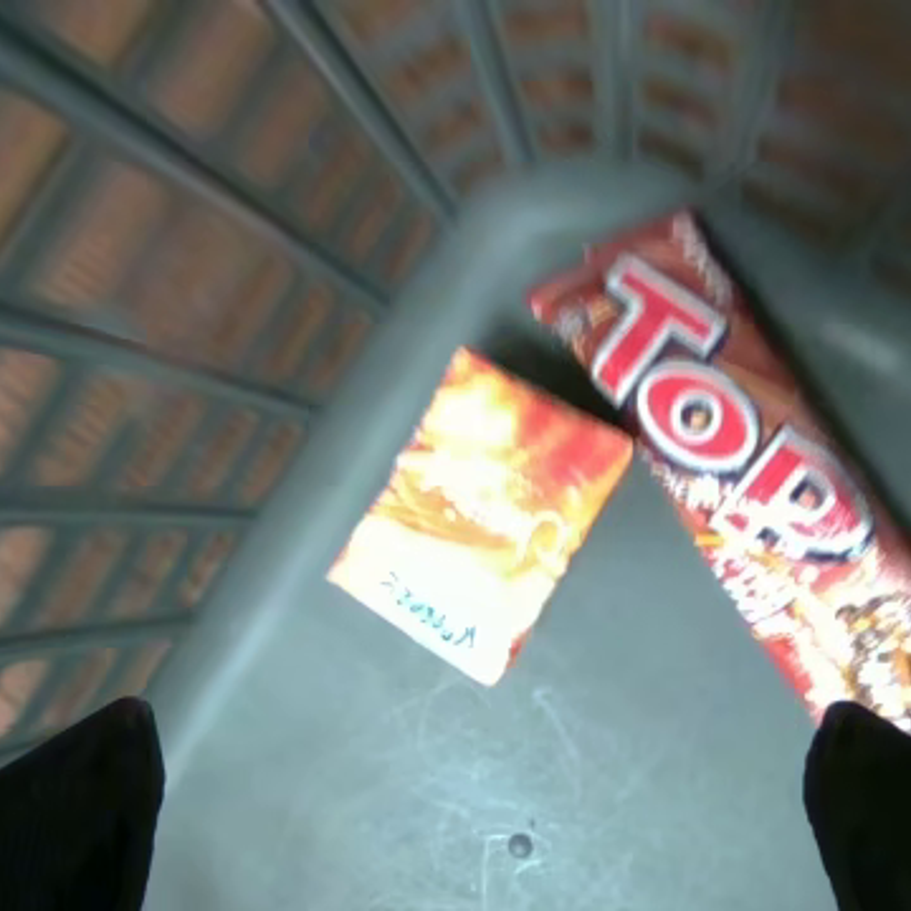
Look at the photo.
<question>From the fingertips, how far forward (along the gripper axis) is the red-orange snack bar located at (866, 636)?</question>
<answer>9.3 cm more.</answer>
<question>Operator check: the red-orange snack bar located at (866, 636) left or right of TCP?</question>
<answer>Right, judging by the image.</answer>
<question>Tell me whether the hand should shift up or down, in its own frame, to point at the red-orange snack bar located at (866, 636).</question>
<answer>The gripper should go down.</answer>
